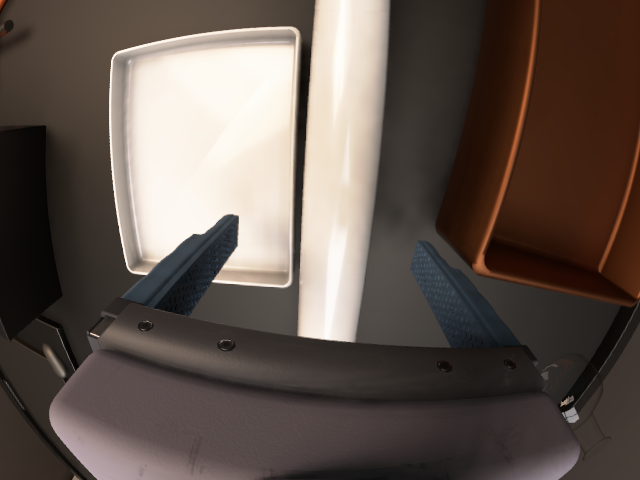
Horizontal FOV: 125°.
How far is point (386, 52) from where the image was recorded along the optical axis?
15.8 centimetres

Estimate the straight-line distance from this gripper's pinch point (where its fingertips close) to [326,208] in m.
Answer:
0.032

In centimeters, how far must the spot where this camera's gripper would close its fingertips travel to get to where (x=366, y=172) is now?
5.8

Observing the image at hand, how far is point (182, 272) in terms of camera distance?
4.67 inches

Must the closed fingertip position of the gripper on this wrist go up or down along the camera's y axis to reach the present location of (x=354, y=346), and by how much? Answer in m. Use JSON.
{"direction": "down", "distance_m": 0.027}

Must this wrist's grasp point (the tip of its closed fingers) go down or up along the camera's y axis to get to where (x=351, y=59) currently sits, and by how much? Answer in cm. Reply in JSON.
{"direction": "up", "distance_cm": 10.8}

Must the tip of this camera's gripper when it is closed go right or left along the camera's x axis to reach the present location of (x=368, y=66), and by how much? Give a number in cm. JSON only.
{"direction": "right", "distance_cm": 2.4}

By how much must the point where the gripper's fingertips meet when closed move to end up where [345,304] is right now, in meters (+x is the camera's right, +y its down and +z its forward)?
(0.013, 0.045, 0.002)

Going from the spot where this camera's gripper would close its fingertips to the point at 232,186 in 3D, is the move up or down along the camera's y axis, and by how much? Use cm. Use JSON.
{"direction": "up", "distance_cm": 4.5}

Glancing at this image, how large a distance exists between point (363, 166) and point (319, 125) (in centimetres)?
3.7

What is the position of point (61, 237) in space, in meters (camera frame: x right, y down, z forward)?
(-0.304, -0.003, 0.251)

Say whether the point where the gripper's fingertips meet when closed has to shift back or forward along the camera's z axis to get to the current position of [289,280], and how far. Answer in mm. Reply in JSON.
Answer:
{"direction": "forward", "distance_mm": 25}

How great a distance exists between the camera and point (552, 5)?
14.8cm

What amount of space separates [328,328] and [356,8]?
221 mm

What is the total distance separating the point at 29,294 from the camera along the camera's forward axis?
0.713ft

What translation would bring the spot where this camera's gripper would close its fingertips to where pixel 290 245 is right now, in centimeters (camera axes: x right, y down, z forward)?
(-2.8, 0.2, 1.4)

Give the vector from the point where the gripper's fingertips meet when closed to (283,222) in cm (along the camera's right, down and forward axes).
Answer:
(-3.5, -1.6, 3.0)

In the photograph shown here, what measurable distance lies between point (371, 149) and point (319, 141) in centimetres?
3.3

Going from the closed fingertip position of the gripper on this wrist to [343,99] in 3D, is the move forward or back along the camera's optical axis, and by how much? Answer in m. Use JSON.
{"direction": "back", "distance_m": 0.050}

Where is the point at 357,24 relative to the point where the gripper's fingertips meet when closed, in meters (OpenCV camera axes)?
(0.017, -0.130, -0.067)
